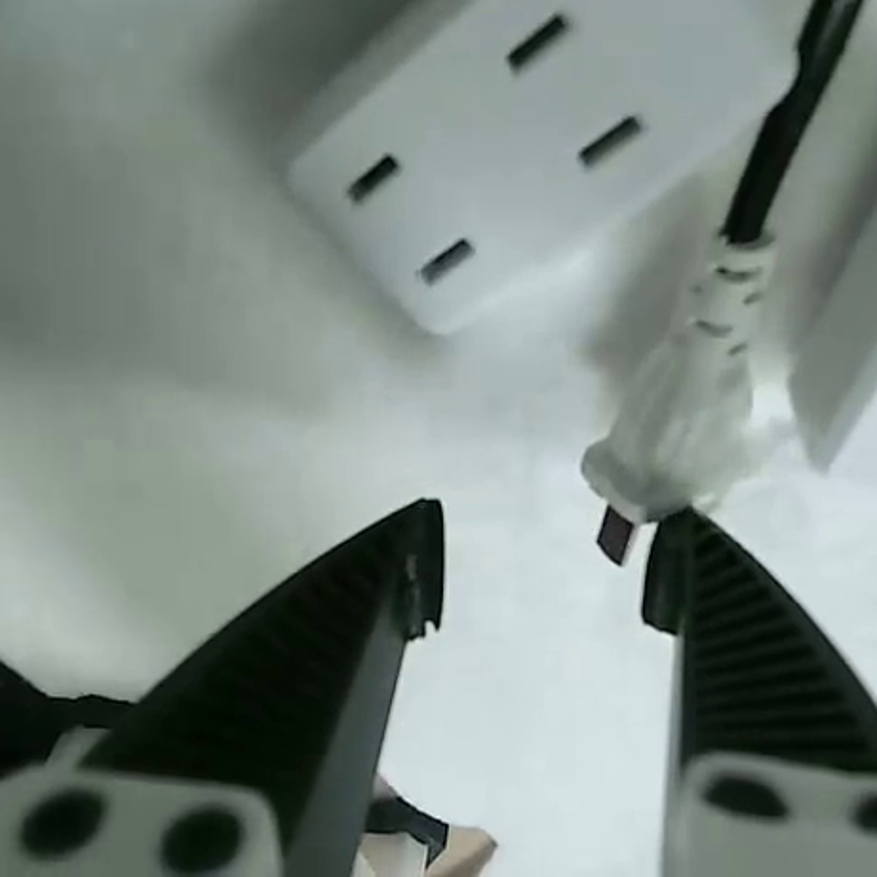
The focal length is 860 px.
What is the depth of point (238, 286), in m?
0.124
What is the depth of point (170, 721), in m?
0.088
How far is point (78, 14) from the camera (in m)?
0.101
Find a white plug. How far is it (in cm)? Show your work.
Pixel: (672, 453)
Edge pixels: (640, 369), (744, 432)
Span in the image = sqrt((744 - 640)^2 + (432 - 369)^2) = 122 px
Physical span: about 1.7 cm
Distance = focal length * physical span / span in the image = 860 * 1.7 / 122 = 12.0 cm
